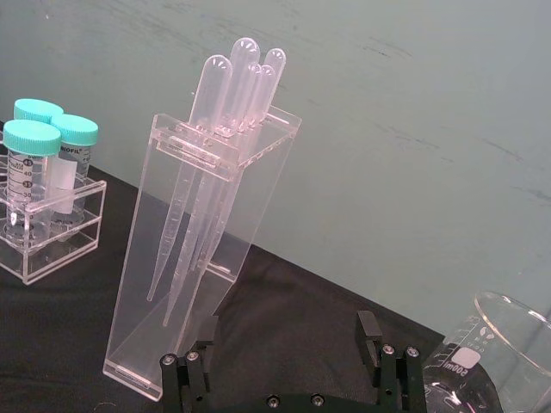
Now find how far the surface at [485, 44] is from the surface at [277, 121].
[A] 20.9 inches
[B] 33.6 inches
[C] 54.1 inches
[A]
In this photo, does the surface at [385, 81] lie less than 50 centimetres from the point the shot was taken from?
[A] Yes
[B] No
[B]
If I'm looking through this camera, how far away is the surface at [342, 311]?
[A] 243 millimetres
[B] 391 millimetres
[B]
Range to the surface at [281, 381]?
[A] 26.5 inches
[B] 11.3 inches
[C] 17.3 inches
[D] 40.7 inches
[B]
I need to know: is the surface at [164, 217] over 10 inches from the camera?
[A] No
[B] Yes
[A]
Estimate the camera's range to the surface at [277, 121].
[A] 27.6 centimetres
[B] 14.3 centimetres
[A]
